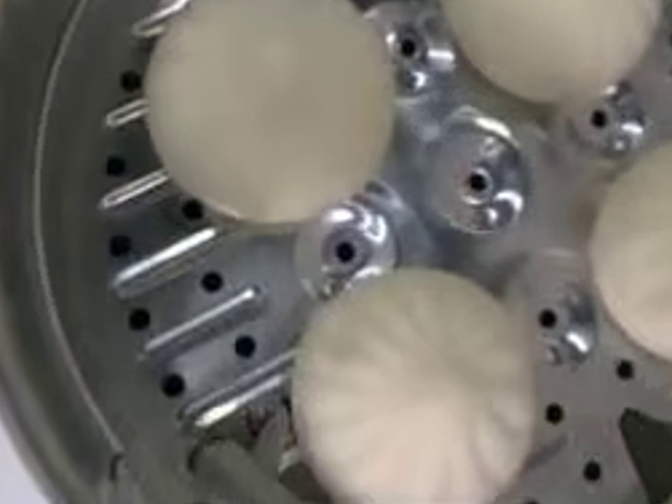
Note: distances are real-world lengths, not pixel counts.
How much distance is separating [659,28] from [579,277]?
9.9 centimetres

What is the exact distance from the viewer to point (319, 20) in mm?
267

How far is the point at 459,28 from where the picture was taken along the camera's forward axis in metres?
0.284

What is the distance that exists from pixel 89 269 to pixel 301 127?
7.7 cm

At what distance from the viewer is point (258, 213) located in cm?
27.2

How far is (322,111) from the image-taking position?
0.869ft

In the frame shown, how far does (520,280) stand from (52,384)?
0.147 meters

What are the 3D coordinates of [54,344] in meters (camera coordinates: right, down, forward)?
(-0.079, 0.026, 0.258)

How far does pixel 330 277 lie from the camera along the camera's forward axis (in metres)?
0.284

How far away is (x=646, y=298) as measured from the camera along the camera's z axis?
0.878 feet

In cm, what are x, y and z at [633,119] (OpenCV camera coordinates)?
(10.5, -4.7, 30.0)

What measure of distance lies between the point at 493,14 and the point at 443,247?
0.252 feet

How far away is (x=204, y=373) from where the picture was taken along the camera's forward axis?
0.277 m

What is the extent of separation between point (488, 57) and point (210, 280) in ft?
0.376

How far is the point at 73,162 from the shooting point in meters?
0.275

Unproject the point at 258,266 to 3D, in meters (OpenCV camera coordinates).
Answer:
(-0.024, 0.004, 0.282)

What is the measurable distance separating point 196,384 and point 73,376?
0.119 feet

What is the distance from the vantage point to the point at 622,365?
294 millimetres
